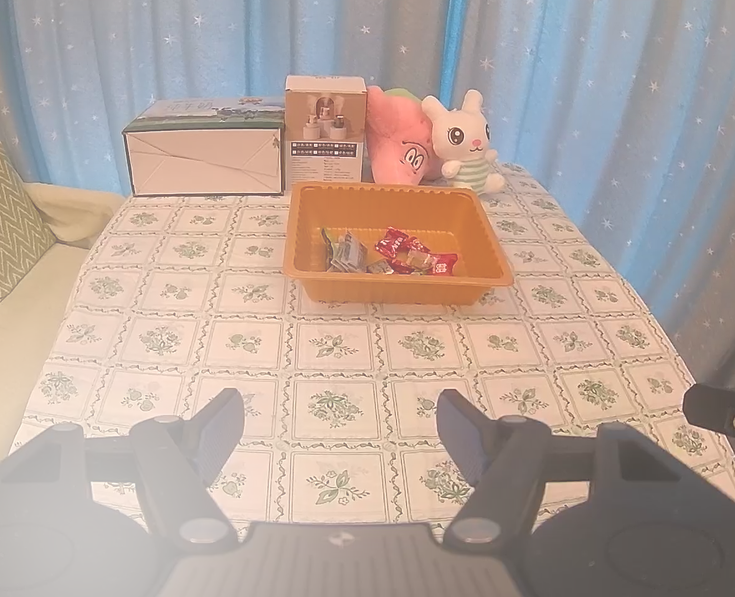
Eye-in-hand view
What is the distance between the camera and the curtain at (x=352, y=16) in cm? about 86.4 cm
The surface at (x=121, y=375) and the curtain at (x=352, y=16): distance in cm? about 83.6 cm
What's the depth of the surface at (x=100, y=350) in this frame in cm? about 47.5 cm
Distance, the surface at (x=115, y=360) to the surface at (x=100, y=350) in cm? about 2.9 cm
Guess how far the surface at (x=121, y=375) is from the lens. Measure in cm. about 45.3 cm
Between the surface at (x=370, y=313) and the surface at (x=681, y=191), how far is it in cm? about 96.7 cm
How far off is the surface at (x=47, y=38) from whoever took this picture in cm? about 92.8 cm
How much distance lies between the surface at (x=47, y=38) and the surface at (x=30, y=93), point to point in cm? about 19.0 cm
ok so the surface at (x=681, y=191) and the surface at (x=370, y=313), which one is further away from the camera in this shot the surface at (x=681, y=191)
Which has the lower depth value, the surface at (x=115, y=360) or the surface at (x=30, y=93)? the surface at (x=115, y=360)
